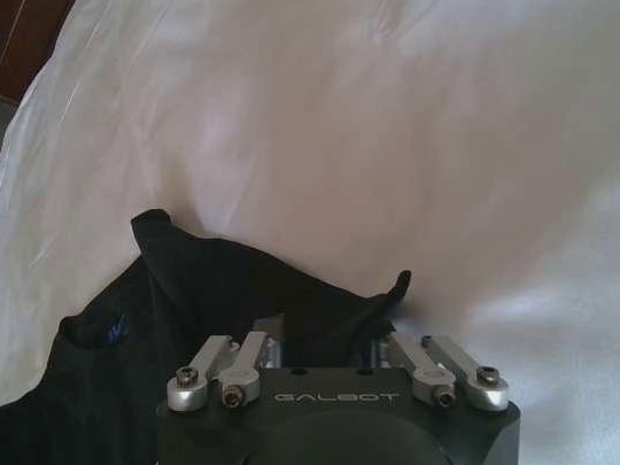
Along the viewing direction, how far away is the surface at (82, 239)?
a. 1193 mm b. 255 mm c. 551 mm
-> c
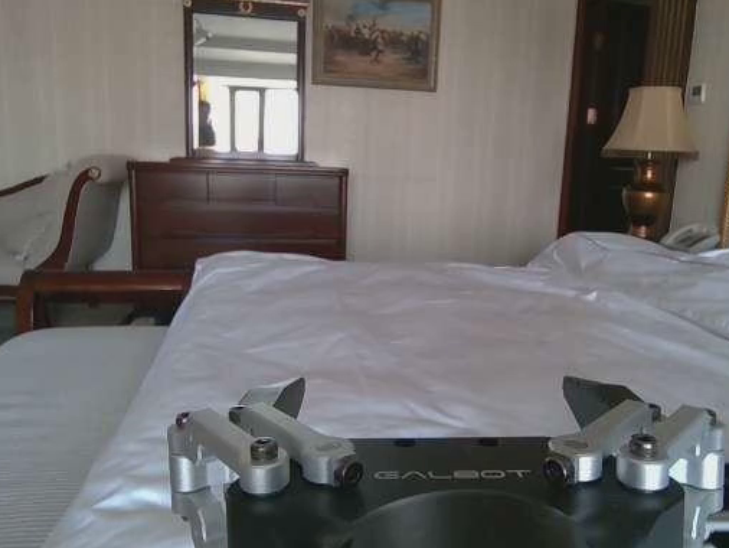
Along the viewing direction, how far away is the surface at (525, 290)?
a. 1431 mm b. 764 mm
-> a
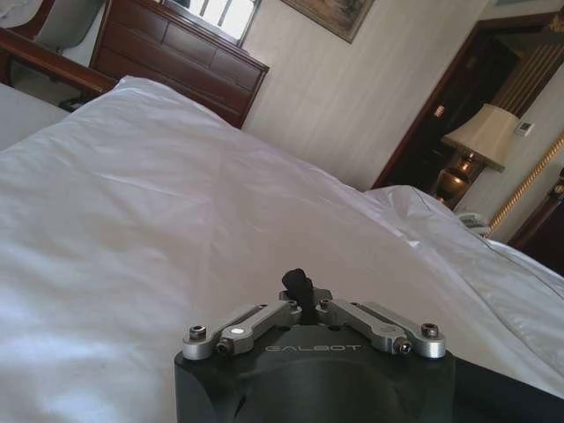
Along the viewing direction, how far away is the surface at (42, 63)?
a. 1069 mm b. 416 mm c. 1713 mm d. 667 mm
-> a
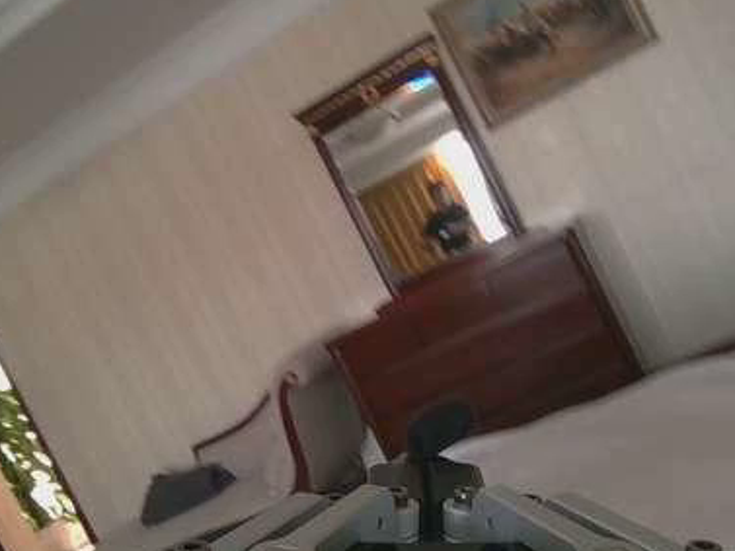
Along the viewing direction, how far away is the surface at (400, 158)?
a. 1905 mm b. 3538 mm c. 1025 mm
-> b
